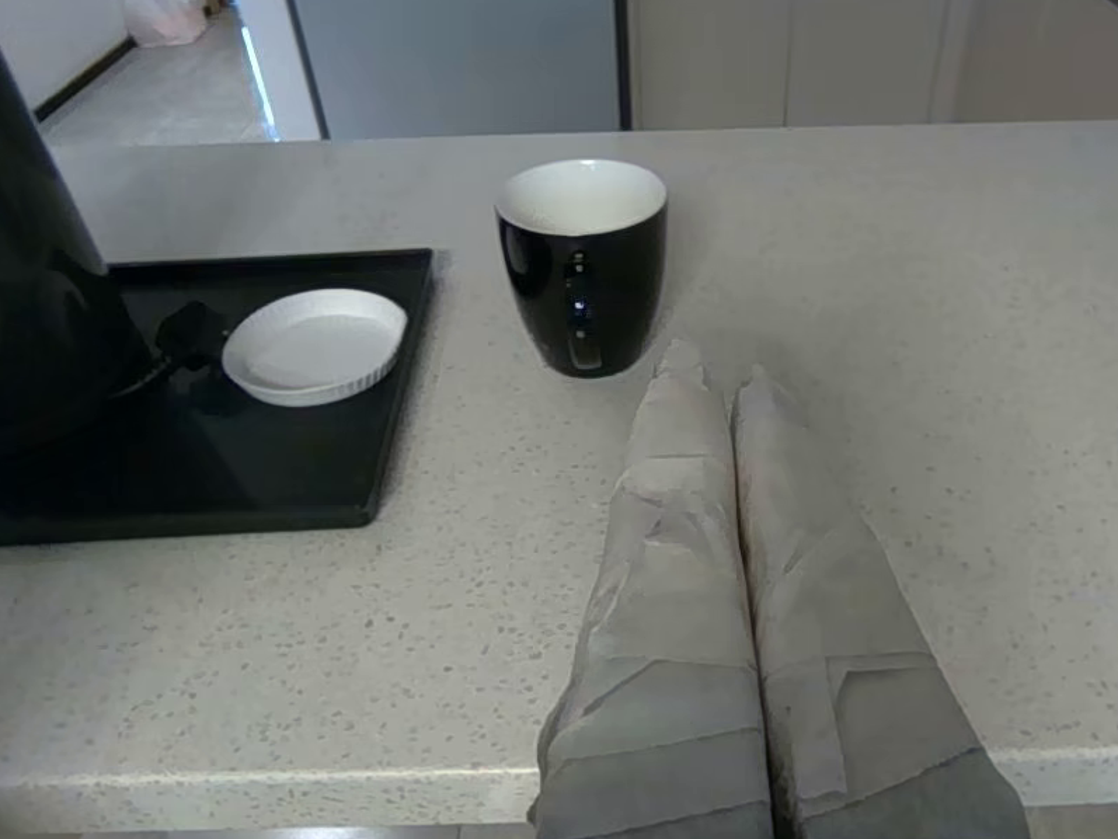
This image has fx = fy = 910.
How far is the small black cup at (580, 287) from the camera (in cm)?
51.4
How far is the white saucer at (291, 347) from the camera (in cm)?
50.7
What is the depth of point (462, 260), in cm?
60.2
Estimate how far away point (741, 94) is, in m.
1.963
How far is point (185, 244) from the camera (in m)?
0.625
